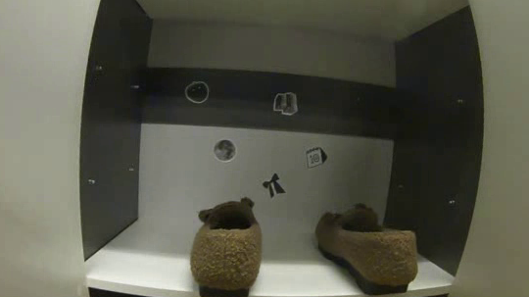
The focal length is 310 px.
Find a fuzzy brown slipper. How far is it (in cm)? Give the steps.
Pixel: (228, 235)
Opposite edges: (192, 247), (261, 247)
Apparent size = 261 - 192 = 69 px
Actual size ≈ 7.6 cm
Distance from the camera = focal length · actual size / apparent size = 310 · 7.6 / 69 = 34.1 cm
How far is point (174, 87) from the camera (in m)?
0.550
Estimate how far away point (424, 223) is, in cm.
44.1
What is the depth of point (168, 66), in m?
0.544
